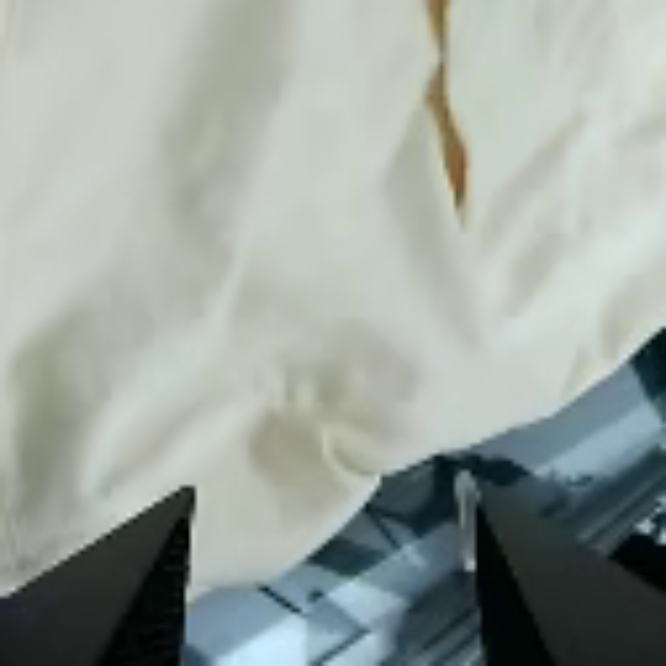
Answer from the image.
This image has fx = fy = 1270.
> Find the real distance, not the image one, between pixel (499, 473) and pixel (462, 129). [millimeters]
247 millimeters
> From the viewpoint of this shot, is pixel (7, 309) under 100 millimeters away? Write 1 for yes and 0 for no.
0
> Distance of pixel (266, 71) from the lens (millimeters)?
300 millimeters
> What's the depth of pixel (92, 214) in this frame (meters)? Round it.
0.28 meters
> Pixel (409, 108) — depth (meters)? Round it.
0.37 meters
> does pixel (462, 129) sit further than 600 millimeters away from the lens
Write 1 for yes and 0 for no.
0
